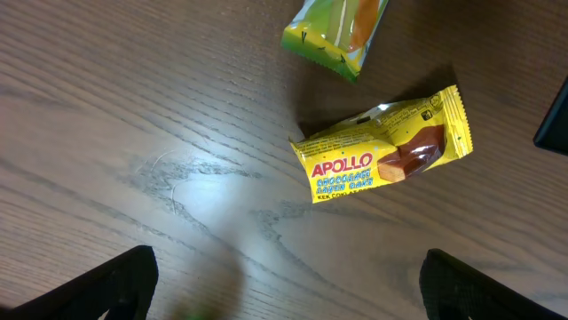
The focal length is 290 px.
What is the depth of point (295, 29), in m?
0.16
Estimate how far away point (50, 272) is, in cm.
24.2
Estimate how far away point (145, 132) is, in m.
0.21
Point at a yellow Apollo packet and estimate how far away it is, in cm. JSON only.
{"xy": [382, 155], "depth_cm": 18.0}
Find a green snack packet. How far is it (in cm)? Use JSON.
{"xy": [337, 28], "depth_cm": 16.2}
